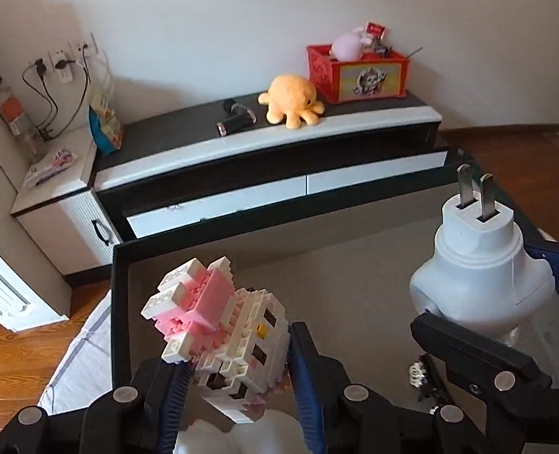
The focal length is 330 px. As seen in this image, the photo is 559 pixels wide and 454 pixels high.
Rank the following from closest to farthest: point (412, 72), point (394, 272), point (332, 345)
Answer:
point (332, 345)
point (394, 272)
point (412, 72)

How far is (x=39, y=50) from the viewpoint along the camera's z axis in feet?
2.52

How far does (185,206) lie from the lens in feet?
3.09

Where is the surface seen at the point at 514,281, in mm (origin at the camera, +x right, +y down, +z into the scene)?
(114, 23, 125)

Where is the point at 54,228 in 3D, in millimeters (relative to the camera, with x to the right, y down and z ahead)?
(-710, -6, 861)

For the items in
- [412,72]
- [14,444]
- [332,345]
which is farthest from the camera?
[412,72]

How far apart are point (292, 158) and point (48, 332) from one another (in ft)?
3.54

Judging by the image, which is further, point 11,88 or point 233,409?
point 11,88

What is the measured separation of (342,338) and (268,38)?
3.739 ft

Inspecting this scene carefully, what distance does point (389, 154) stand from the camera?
3.504 feet

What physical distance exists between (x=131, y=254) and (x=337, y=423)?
0.17 meters

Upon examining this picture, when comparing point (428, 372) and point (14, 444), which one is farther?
point (428, 372)

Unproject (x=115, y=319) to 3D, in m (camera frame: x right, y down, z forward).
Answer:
(-0.089, 0.051, 0.158)

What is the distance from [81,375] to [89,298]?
3.437 ft

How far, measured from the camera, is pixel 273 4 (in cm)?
96.2

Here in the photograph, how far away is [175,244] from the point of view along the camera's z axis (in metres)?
0.20

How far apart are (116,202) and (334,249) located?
2.834 ft

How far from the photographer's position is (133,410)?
66 mm

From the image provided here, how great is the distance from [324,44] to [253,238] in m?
1.17

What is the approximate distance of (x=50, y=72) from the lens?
83.0cm

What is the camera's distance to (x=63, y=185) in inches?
31.49

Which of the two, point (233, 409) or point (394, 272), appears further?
point (394, 272)

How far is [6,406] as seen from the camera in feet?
2.35
